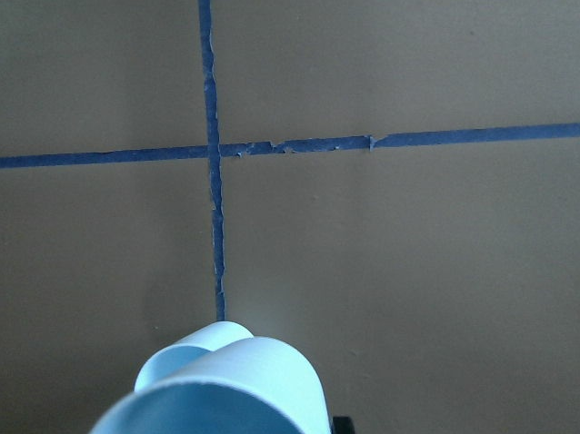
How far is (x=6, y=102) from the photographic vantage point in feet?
1.204

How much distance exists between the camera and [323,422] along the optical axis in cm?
14.5

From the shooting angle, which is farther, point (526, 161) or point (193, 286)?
point (193, 286)

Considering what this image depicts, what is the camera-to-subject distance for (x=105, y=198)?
35.9 cm

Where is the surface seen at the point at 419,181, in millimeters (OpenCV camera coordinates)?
(99, -27, 320)

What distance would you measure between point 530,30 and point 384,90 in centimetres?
11.1

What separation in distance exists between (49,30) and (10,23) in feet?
0.127

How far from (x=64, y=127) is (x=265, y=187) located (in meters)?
0.184

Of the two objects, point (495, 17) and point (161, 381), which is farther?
point (495, 17)

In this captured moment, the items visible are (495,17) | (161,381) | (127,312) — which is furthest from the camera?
(127,312)

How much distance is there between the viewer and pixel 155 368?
28.4cm

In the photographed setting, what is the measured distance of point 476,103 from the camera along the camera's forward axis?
311mm

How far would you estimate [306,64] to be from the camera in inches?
12.88

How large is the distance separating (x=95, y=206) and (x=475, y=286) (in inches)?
12.43

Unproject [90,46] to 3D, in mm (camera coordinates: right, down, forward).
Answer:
(-168, -143, 352)

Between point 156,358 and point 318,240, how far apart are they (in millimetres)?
145

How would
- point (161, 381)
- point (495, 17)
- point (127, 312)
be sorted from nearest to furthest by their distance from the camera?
point (161, 381)
point (495, 17)
point (127, 312)

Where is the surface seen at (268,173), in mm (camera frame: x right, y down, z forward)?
(-17, -35, 337)

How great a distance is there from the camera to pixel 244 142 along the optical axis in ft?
1.110

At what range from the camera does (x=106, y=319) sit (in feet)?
1.201

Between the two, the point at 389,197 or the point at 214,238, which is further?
the point at 214,238

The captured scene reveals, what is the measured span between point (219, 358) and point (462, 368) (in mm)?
241

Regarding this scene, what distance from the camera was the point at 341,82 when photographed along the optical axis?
324 mm
